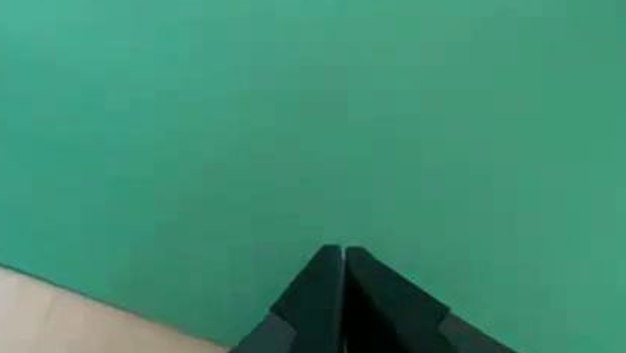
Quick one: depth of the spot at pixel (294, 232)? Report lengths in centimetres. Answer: 12.3 cm
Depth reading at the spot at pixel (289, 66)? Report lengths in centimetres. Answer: 14.8 cm
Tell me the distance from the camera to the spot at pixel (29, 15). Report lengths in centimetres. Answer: 14.5 cm
